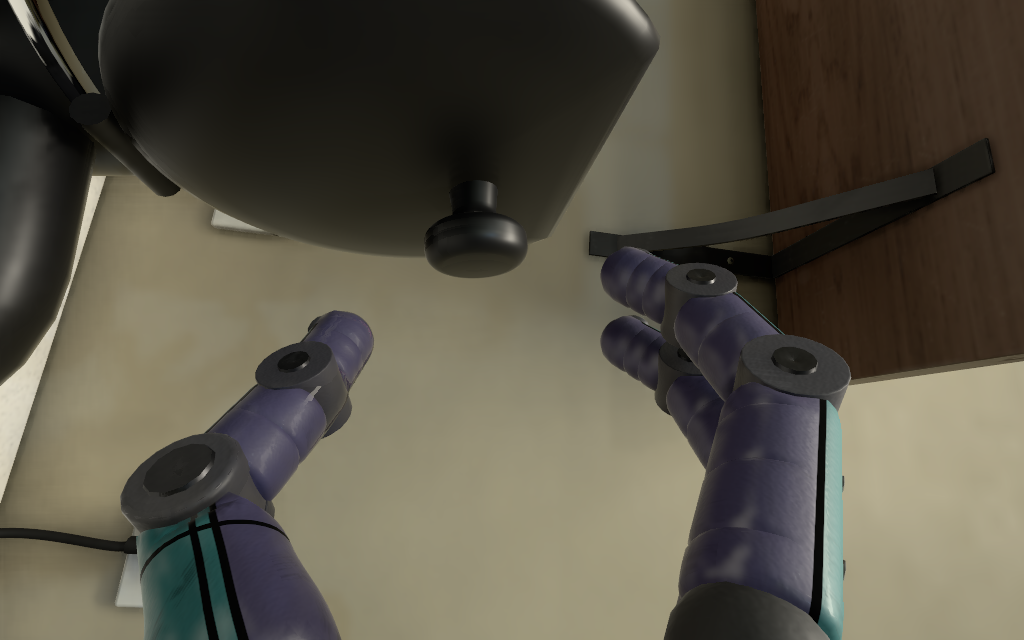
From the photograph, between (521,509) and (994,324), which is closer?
(994,324)

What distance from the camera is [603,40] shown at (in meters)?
0.080

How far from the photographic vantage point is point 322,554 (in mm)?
360

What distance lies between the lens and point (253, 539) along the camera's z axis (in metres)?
0.053

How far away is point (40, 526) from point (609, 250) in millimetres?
480

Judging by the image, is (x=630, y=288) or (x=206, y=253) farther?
(x=206, y=253)

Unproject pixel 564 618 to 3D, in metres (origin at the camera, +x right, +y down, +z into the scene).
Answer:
(0.040, 0.230, 0.375)

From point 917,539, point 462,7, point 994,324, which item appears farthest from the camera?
point 917,539

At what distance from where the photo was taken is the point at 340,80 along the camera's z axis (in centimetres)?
8.1

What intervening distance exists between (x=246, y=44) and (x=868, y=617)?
564 mm

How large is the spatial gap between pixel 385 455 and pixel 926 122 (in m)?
0.458

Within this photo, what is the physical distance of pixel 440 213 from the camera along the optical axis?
0.126m

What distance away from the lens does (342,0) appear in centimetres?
6.8

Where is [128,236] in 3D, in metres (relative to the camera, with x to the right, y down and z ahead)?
(-0.310, -0.067, 0.393)

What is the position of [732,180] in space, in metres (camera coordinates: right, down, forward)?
(0.227, -0.143, 0.500)

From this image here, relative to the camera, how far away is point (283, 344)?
0.392m

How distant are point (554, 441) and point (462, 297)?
14.6cm

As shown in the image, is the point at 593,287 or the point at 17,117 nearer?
the point at 17,117

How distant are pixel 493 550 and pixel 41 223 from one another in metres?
0.354

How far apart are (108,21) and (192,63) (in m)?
0.011

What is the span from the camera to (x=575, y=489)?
40.0 cm

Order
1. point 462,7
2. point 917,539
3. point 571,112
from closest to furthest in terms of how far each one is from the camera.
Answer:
point 462,7 < point 571,112 < point 917,539

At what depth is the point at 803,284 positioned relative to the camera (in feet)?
1.429
